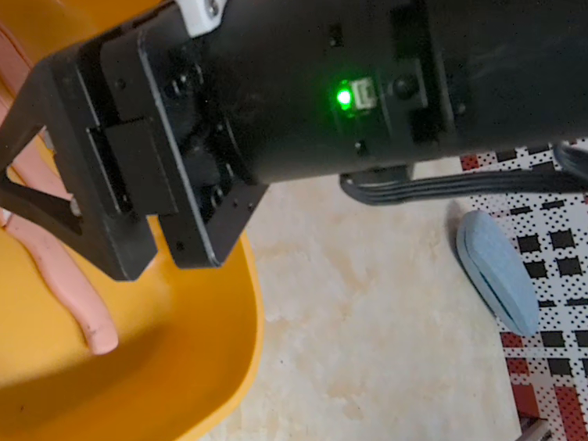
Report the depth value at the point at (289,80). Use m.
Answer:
Roughly 0.144 m.
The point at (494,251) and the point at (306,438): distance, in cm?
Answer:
33.5 cm
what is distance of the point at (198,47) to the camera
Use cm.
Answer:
It's about 14.9 cm away.
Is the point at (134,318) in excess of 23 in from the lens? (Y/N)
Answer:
N
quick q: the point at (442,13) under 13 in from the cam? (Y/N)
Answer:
Y
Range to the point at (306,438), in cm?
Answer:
About 40.4 cm.
